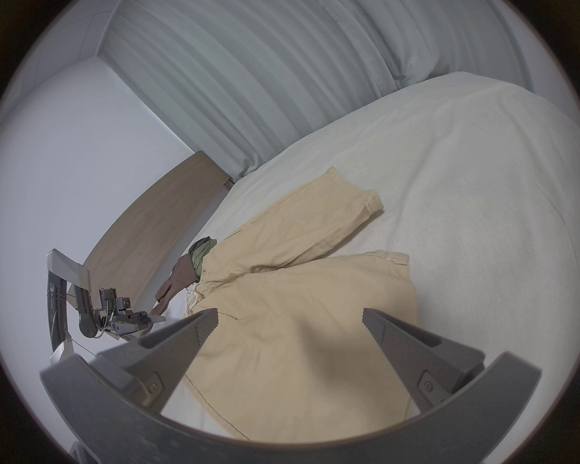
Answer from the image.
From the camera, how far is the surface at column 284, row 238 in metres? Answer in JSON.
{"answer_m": 0.279}

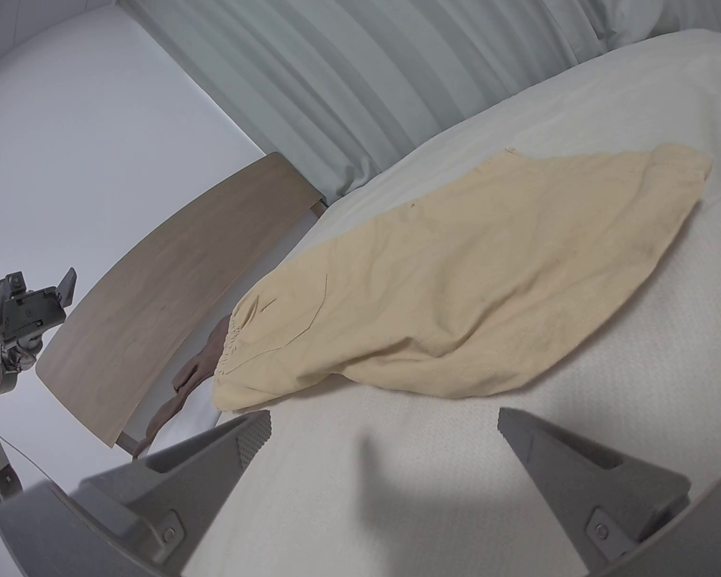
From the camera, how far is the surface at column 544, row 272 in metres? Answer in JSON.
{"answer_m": 0.085}

